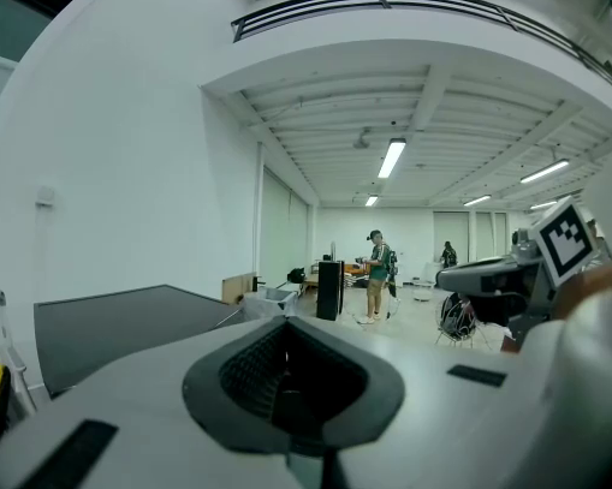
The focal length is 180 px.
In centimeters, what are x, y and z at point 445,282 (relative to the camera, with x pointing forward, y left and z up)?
(21.2, -18.3, -5.2)

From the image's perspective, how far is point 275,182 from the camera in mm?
3268

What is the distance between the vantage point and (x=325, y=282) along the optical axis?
3289 mm

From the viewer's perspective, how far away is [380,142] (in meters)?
2.509

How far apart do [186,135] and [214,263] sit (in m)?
1.111

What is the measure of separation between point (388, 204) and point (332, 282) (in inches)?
151.61

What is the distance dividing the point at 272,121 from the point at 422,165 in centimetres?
298.1

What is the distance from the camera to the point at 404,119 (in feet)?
6.205

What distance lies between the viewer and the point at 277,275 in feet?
11.741

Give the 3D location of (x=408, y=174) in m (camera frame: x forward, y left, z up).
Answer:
(3.717, -2.341, 1.525)

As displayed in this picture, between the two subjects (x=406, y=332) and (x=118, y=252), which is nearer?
(x=118, y=252)

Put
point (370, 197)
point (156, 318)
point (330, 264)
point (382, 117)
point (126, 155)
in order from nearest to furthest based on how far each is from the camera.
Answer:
point (156, 318) → point (126, 155) → point (382, 117) → point (330, 264) → point (370, 197)

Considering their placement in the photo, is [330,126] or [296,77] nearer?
[296,77]

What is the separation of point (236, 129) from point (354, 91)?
1.338 m

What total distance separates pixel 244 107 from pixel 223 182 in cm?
91.6

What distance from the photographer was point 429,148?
2503 mm

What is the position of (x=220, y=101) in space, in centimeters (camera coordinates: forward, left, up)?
(133.8, 80.3, 139.8)

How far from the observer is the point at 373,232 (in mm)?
3494

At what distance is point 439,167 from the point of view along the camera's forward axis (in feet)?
10.323

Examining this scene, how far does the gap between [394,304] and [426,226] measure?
3112 millimetres

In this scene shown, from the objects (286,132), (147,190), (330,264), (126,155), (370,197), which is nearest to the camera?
(126,155)

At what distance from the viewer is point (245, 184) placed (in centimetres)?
196.3
